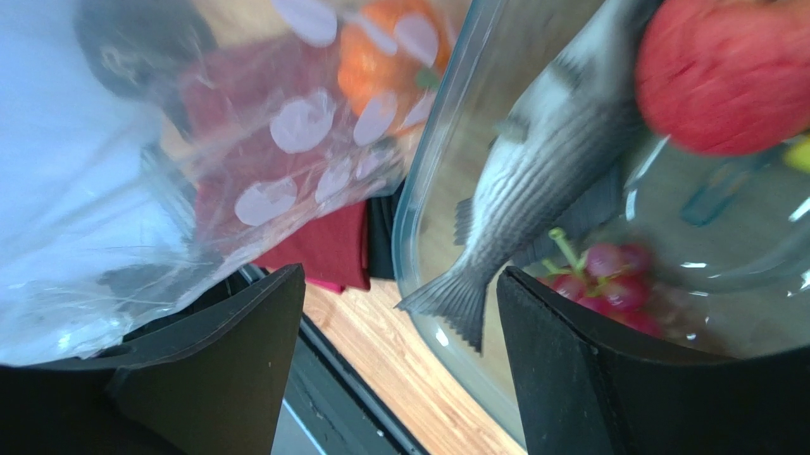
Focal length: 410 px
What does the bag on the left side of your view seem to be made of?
It seems to be made of thin, see-through plastic with pale oval spots on part of it.
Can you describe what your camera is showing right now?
I see a clear container holding a grey fish, a bunch of reddish grapes and a round red fruit that looks like an apple. To the left there is a see-through plastic sheet or bag with pale spots, with an orange pumpkin-like object and dark red fabric behind it. Two black gripper fingers show at the bottom of the view.
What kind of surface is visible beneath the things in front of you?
It is a light brown surface that looks like wood.
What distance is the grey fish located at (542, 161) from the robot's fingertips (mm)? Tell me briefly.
108 mm, roughly.
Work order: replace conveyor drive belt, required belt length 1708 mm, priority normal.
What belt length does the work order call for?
The work order calls for a belt length of 1708 mm.
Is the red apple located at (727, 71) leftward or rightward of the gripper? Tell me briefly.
My answer: right.
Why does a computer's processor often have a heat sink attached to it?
A heat sink draws heat away from the processor so that it doesn't overheat.
